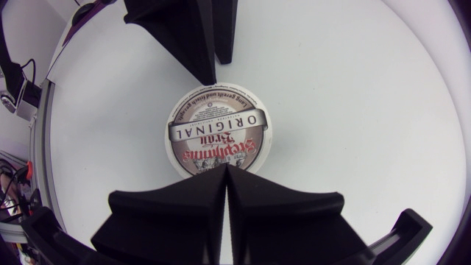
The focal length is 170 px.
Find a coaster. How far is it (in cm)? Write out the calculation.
Location: (218, 132)
Opposite edges: (166, 133), (270, 125)
Size in the image = sqrt((270 - 166)^2 + (133 - 125)^2) = 104 px
Physical size: about 9.7 cm
Distance from the camera = focal length * physical size / size in the image = 170 * 9.7 / 104 = 15.9 cm
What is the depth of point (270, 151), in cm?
13.9
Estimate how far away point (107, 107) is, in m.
0.178
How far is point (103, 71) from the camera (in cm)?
20.3
